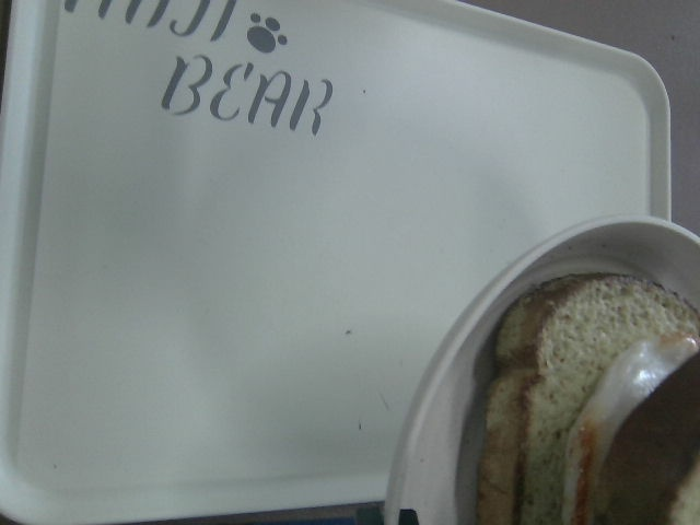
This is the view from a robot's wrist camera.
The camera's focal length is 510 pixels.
farther item, the spot at pixel 95,407 vs the spot at pixel 562,63 ... The spot at pixel 562,63
the spot at pixel 232,470 depth ... 24.2 cm
spatial distance the spot at pixel 211,413 to the spot at pixel 109,482 ... 5.1 cm
the spot at pixel 562,63 / the spot at pixel 95,407 distance ... 33.2 cm
real distance the spot at pixel 302,257 to the spot at pixel 130,462 ... 12.3 cm
